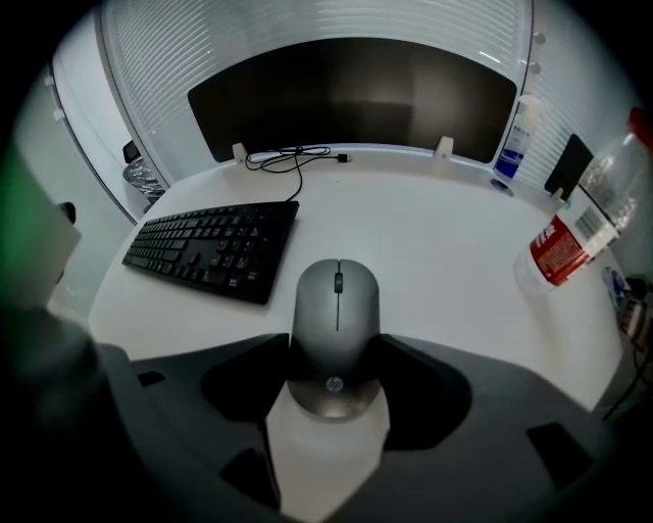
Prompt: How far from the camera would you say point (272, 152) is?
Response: approx. 35.4 centimetres

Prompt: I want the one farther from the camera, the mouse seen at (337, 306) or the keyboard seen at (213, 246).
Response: the keyboard

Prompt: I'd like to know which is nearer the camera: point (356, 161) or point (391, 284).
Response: point (391, 284)

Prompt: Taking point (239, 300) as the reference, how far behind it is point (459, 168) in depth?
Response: approx. 14.1 centimetres

